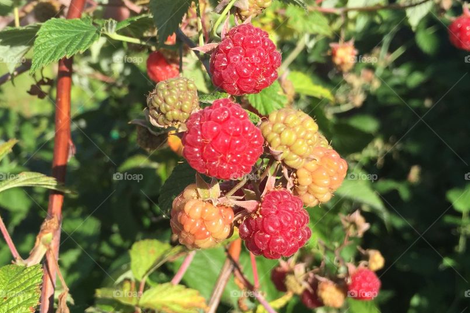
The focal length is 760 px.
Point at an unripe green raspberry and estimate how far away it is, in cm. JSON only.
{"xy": [290, 135], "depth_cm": 18.4}
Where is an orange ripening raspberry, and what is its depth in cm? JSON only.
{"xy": [200, 220], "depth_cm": 18.4}
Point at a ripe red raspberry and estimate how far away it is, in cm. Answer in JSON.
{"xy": [222, 140], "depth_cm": 17.4}
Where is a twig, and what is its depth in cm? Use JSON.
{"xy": [67, 124], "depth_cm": 25.6}
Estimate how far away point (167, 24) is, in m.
0.215
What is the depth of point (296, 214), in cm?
18.5
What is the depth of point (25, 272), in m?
0.210
